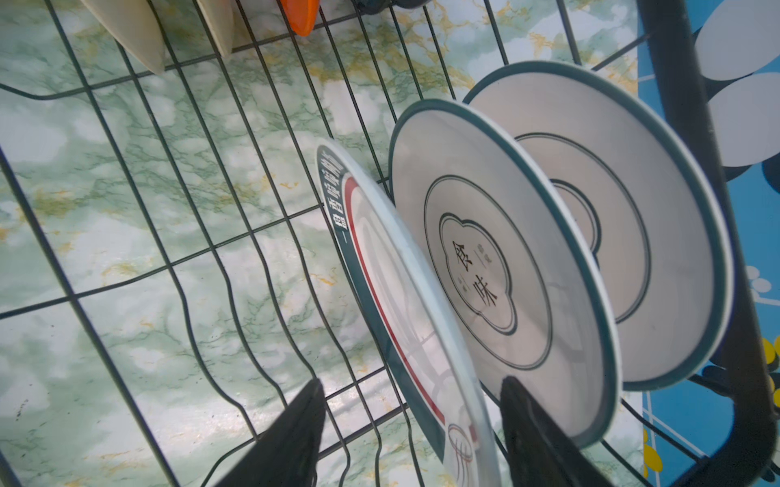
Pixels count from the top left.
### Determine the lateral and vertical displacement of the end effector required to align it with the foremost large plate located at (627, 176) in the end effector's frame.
right: 8.3 centimeters, up: 6.1 centimeters

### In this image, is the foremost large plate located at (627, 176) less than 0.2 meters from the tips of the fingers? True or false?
true

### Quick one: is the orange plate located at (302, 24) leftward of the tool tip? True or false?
true

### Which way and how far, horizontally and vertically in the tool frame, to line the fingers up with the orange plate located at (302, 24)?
left: 7.1 centimeters, up: 12.6 centimeters

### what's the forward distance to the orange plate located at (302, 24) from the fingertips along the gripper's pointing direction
approximately 15.6 centimeters

